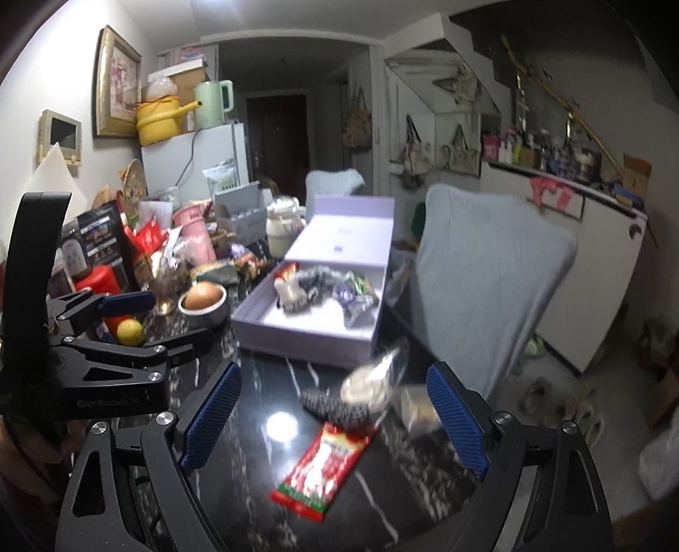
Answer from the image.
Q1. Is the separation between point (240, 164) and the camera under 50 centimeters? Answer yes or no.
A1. no

